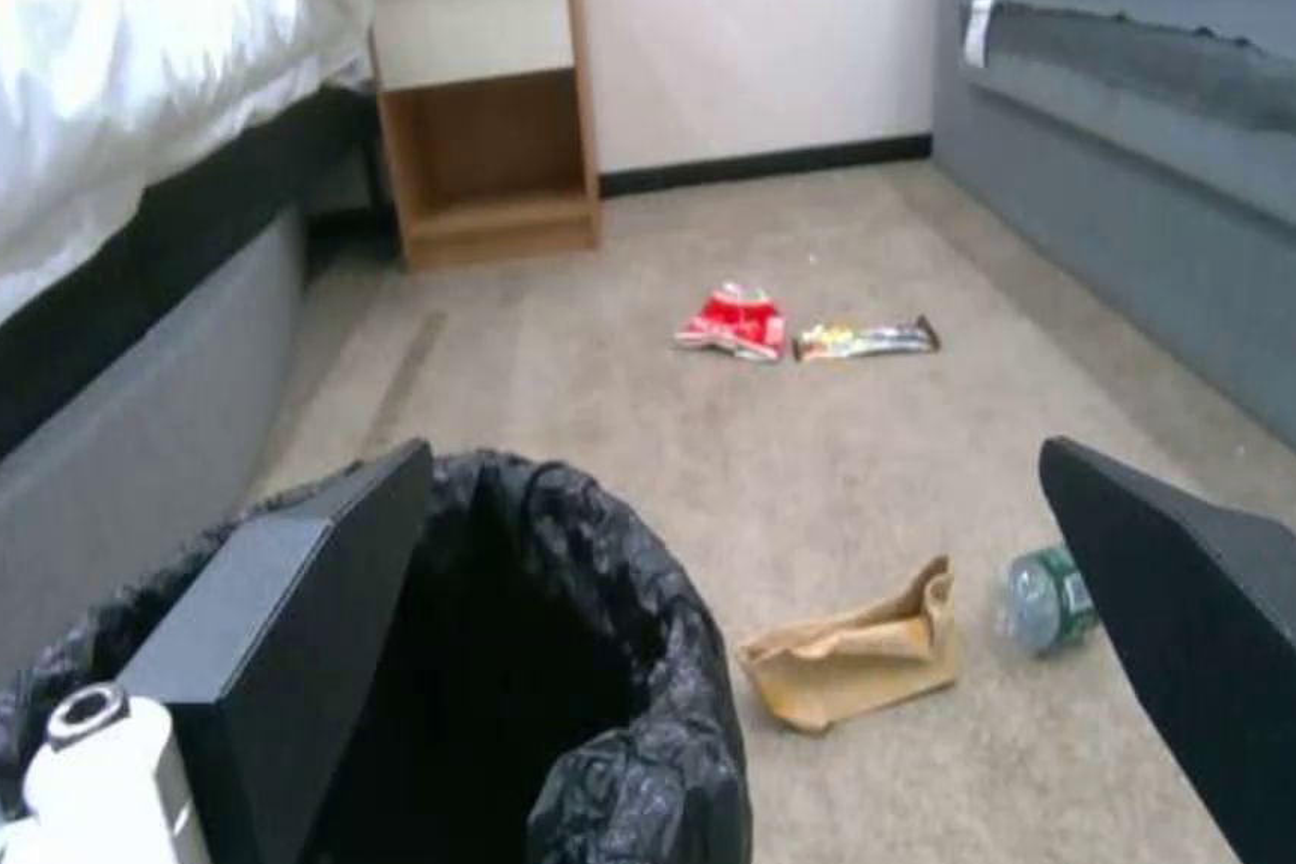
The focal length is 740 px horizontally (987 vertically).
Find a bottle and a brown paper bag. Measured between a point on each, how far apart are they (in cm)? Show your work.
Bottle: pixel (1049, 601), depth ≈ 59.4 cm
Brown paper bag: pixel (824, 672), depth ≈ 58.2 cm
Difference across the image ≈ 19.0 cm
Depth difference = 59.4 - 58.2 = 1.2 cm
Straight-line distance = sqrt(difference across the image^2 + depth difference^2) = sqrt(19.0^2 + 1.2^2) = 19.0 cm
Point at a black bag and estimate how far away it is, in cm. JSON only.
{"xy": [568, 699], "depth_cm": 36.5}
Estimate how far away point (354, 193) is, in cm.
172.1
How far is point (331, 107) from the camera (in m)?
1.386
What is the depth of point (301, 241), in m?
1.449
